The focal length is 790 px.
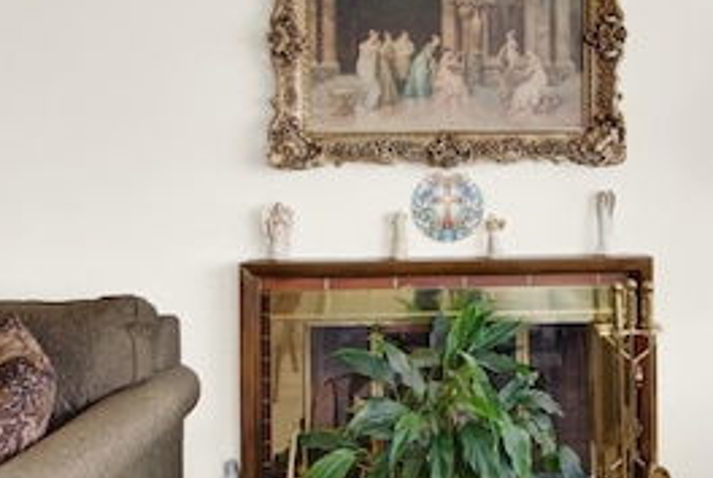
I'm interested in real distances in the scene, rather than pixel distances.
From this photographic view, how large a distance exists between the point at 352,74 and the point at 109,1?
839 mm

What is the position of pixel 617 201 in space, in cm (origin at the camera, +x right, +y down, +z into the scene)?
(87, -13, 254)

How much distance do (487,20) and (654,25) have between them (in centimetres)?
56

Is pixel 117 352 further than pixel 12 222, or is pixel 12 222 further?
pixel 12 222

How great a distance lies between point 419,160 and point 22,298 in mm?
1382

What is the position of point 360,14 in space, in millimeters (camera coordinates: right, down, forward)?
(23, -745, 2585)

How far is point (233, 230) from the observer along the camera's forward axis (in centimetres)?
270

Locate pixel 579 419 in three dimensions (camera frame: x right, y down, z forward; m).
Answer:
(0.74, 0.59, 2.59)

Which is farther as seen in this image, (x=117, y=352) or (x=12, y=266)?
(x=12, y=266)

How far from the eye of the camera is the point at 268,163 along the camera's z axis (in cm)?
266

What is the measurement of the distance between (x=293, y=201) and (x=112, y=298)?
621 millimetres

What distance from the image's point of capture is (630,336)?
2433mm

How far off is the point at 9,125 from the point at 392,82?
127cm

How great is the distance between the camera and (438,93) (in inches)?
102

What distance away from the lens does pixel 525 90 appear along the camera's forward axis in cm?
255

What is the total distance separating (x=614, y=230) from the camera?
2551 mm

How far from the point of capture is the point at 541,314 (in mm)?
2532

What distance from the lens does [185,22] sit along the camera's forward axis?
2.66m

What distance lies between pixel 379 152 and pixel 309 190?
0.88 ft

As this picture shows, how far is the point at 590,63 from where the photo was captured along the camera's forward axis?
249 centimetres
